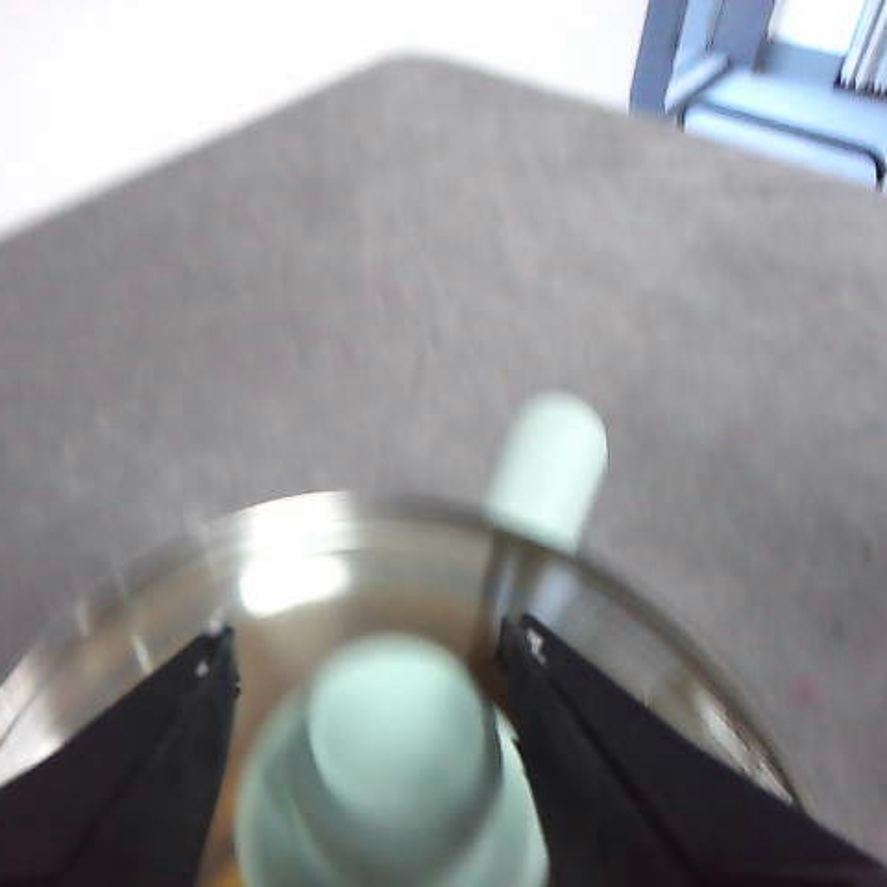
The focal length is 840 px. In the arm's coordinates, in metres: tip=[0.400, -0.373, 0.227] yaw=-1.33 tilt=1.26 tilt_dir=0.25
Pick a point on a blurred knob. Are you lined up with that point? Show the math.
Blurred knob: at (388, 758)
Spot straight below the gripper: (381, 666)
Offset right in the image ≈ 0.001 m
Offset up in the image ≈ -0.014 m
Image right, in the arm's axes = (cos(yaw), sin(yaw)) = (cos(-1.33), sin(-1.33)) = (0.238, -0.971)
Image up, in the arm's axes = (-sin(yaw), cos(yaw)) = (0.971, 0.238)
Move = offset right × image right + offset up × image up = 0.001 × (0.238, -0.971) + (-0.014) × (0.971, 0.238) = (-0.013, -0.004) m
Goal = tip + move = (0.400, -0.373) + (-0.013, -0.004) = (0.387, -0.377) m
Distance to move = √((-0.013)² + (-0.004)²) = 0.014 m
Lined up (within 0.02 m)? 0.014 < 0.02, so yes
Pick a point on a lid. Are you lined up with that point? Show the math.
Lid: at (141, 612)
Spot straight below the gripper: (381, 666)
Offset right in the image ≈ -0.054 m
Offset up in the image ≈ 0.043 m
Image right, in the arm's axes = (cos(yaw), sin(yaw)) = (cos(-1.33), sin(-1.33)) = (0.238, -0.971)
Image up, in the arm's axes = (-sin(yaw), cos(yaw)) = (0.971, 0.238)
Move = offset right × image right + offset up × image up = -0.054 × (0.238, -0.971) + 0.043 × (0.971, 0.238) = (0.029, 0.063) m
Goal = tip + move = (0.400, -0.373) + (0.029, 0.063) = (0.429, -0.310) m
Distance to move = √(0.029² + 0.063²) = 0.069 m
Lined up (within 0.02 m)? 0.069 ≥ 0.02, so no
